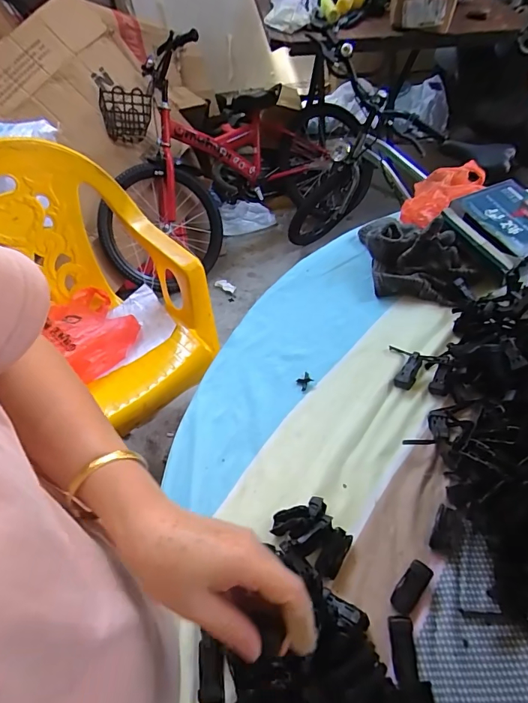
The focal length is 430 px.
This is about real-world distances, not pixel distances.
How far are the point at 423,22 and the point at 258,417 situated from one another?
1.67 m

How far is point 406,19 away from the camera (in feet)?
4.83

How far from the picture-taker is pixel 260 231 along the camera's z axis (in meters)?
2.15

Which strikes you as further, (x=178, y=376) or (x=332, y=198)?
(x=332, y=198)

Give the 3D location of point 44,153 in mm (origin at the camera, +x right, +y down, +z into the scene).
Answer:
(-536, -484, 1048)

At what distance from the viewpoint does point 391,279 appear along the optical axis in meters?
0.63

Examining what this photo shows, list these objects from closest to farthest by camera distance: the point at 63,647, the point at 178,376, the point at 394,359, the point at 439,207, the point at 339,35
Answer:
1. the point at 63,647
2. the point at 394,359
3. the point at 439,207
4. the point at 178,376
5. the point at 339,35

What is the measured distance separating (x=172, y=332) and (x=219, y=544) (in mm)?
948

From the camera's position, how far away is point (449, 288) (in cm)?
61.3

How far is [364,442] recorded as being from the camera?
498 millimetres

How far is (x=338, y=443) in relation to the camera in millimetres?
499

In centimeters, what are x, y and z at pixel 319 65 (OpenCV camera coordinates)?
(26.5, -137.6, 206.3)

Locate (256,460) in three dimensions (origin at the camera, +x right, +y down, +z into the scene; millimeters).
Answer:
(-8, 124, 487)

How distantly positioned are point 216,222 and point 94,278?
87.4 centimetres

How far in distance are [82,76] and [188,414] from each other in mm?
1826

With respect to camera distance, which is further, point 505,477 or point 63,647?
point 505,477

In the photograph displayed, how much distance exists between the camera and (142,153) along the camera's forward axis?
1813 mm

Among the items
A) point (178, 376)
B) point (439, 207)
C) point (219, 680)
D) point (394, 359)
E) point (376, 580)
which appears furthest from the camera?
point (178, 376)

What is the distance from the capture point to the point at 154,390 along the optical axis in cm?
108.2

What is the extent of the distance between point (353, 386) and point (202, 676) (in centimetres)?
33.8

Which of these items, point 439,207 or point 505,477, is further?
point 439,207

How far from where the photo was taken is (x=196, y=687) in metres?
0.37

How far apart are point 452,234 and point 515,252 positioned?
0.09m
